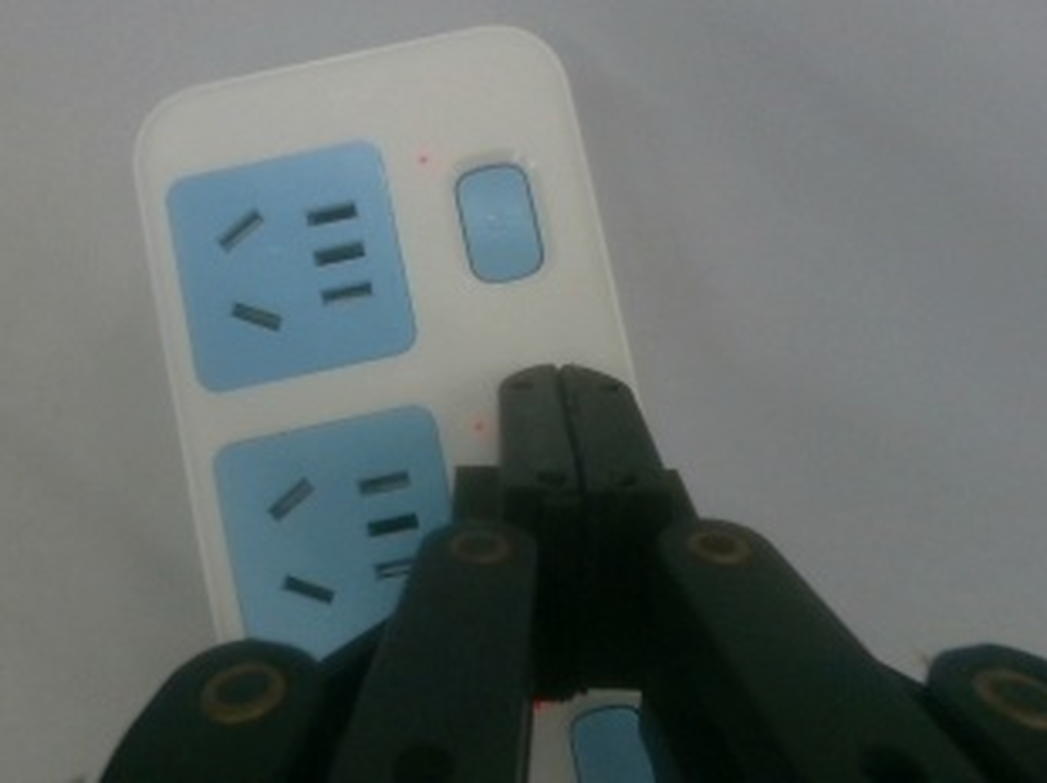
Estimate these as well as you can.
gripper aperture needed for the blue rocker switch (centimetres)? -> Close to 1.1 centimetres.
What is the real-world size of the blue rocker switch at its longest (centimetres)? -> It comes to about 1.8 centimetres.
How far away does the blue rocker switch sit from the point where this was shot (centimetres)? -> Roughly 11.4 centimetres from the viewpoint.
